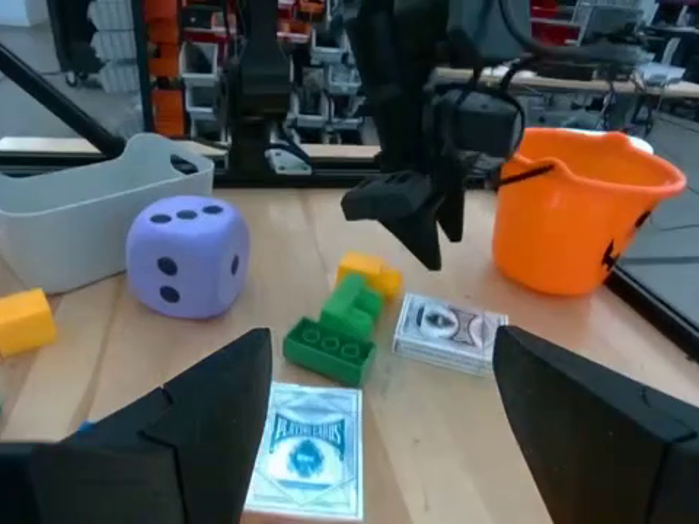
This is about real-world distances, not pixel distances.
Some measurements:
Please estimate how far the point at [508, 230] lies from the point at [433, 168]. -> About 149 mm
Estimate how far from the lens the point at [590, 255] is. -> About 439 mm
Say the depth of the point at [558, 341]. -> About 422 mm
So how far away from us is the point at [648, 335] in this picture? -> About 444 mm
What's the as-the-crow-flies distance from the point at [648, 335] to the point at [185, 25]? -> About 2315 mm
